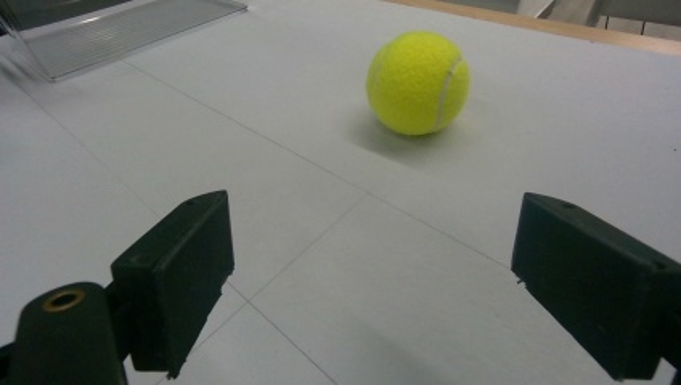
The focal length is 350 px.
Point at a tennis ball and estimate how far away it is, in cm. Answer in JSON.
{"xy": [416, 77], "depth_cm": 20.7}
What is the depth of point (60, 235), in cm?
20.5
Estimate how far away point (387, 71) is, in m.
0.213
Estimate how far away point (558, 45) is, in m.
0.340
